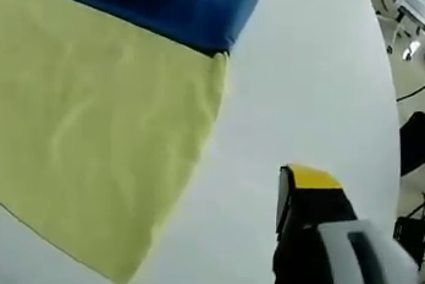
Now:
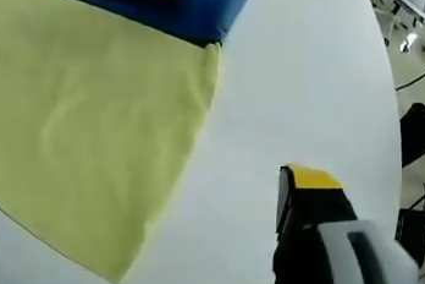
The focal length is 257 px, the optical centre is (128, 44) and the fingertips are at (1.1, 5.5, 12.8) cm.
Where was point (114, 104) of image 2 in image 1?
[122, 110]
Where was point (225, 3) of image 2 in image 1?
[233, 12]
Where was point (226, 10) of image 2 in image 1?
[234, 19]
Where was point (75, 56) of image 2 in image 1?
[83, 60]
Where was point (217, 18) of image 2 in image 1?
[225, 28]
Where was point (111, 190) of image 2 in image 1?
[117, 193]
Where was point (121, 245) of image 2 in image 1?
[127, 248]
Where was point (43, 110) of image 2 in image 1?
[50, 113]
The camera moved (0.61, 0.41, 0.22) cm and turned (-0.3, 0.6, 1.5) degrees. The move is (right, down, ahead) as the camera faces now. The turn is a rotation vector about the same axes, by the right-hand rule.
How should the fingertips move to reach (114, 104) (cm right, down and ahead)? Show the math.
Match in image 1: (122, 110)
Lens distortion: small
Corrected for the turn = (122, 110) rotated by (0.3, -0.6, -1.5) degrees = (121, 109)
Disparity in x = 121 - 114 = 7 px, too small to triangulate
Estimated depth ≈ 22.3 cm
Right of the camera = (x - centre x) · depth / focal length = (114 - 128) · 22.3 / 257 = -1.2 cm
Down from the camera = (y - centre y) · depth / focal length = (104 - 44) · 22.3 / 257 = 5.2 cm
From the fingertips = (right, down, depth) - fingertips = (-1.2, 5.2, 22.3) - (1.1, 5.5, 12.8) = (-2.3, -0.3, 9.5) cm
Between the fingers? no
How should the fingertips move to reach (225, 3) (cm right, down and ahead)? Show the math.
Match in image 1: (233, 12)
Lens distortion: small
Corrected for the turn = (233, 12) rotated by (0.3, -0.6, -1.5) degrees = (229, 8)
Disparity in y = 8 - 3 = 5 px, too small to triangulate
Estimated depth ≈ 30.5 cm
Right of the camera ≈ 12.2 cm
Down from the camera ≈ -5.2 cm
From the fingertips = (right, down, depth) - fingertips = (12.2, -5.2, 30.5) - (1.1, 5.5, 12.8) = (11.1, -10.7, 17.7) cm
Between the fingers? no
